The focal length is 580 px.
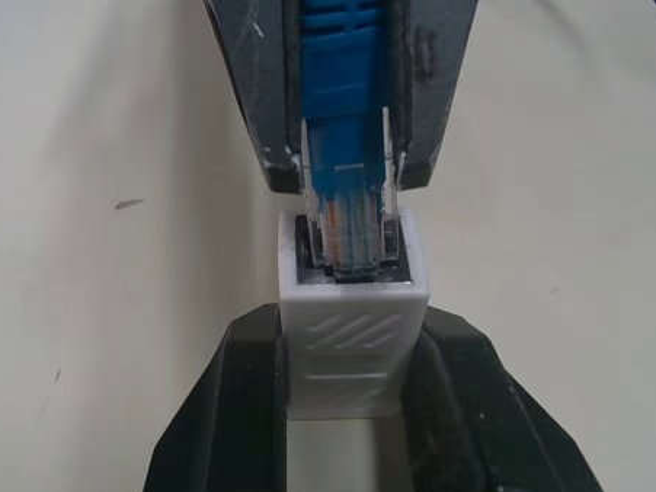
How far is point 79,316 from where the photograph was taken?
113 mm

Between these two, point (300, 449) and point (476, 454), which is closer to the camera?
point (476, 454)

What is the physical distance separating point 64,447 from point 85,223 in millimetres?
55

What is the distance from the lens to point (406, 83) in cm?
7.0

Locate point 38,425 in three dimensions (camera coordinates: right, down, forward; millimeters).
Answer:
(-51, 32, 97)

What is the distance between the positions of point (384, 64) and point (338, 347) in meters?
0.04

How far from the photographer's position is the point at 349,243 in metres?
0.08

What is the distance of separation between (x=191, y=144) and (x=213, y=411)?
10.0 centimetres

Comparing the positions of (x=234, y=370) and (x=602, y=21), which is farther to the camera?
(x=602, y=21)

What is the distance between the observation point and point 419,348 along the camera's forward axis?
0.266 feet

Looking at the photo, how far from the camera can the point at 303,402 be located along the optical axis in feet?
0.30

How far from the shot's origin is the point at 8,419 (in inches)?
3.86

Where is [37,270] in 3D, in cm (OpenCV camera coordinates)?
(-6.3, 0.5, 12.1)

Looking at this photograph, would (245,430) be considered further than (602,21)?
No

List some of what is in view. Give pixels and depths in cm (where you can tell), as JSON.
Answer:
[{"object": "blue cable", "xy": [344, 15]}, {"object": "white coupler", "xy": [352, 309], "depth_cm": 7.5}]

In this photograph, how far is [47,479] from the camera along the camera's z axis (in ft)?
0.30

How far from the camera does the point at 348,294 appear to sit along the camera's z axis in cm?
7.4
